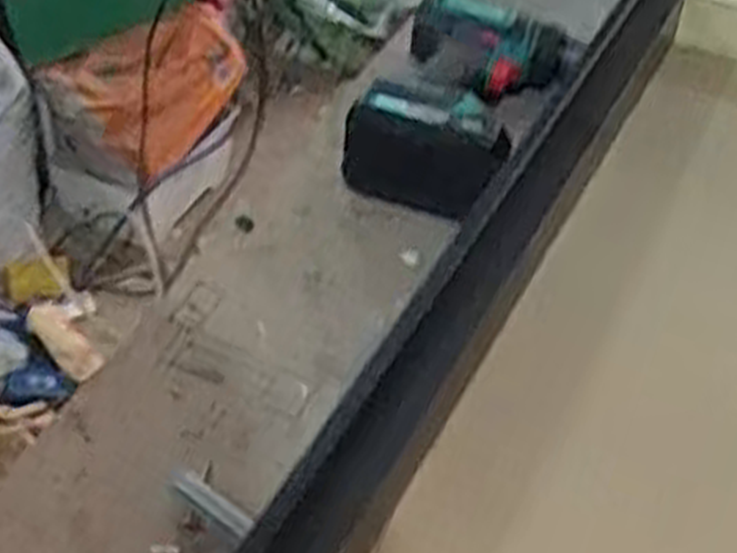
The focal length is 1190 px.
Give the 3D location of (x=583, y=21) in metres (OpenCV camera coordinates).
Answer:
(0.192, -0.228, 1.068)

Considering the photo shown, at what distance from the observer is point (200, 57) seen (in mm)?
2137

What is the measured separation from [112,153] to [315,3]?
823mm

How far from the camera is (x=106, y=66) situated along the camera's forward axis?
77.89 inches

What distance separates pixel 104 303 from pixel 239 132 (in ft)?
1.420

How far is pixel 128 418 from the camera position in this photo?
2.346 feet

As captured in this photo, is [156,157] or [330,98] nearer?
[156,157]

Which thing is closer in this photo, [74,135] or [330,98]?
[74,135]

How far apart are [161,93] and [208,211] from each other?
222 mm

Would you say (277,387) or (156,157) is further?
(156,157)

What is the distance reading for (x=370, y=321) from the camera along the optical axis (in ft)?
2.583

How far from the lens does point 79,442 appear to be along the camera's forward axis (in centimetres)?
69.6

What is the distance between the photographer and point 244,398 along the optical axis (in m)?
0.736

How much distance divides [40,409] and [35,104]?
62.2cm

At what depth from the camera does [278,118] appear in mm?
2401

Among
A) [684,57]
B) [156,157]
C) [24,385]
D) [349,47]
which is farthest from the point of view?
[349,47]

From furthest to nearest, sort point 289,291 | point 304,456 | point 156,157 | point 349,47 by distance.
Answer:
point 349,47 → point 156,157 → point 289,291 → point 304,456

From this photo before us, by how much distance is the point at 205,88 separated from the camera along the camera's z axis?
2144mm

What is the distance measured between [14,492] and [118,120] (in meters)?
1.388

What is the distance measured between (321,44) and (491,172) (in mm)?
1917

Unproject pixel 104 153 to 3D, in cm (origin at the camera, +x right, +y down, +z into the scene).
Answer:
(-44.7, -20.8, 203.4)

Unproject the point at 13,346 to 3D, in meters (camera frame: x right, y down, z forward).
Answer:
(-0.561, 0.111, 1.884)

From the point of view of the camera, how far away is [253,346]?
766mm
